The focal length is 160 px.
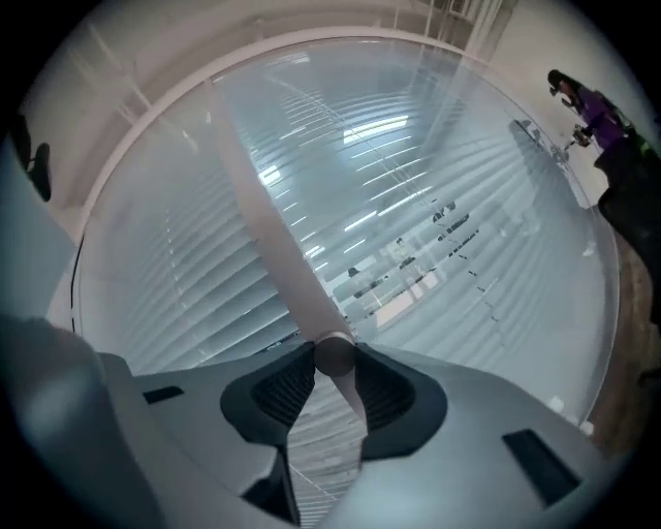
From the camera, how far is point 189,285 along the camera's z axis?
12.8 cm

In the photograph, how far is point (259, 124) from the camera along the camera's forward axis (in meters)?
0.164

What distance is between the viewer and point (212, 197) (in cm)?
14.6

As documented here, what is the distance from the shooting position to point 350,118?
174 millimetres

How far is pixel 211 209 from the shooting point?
0.143 meters
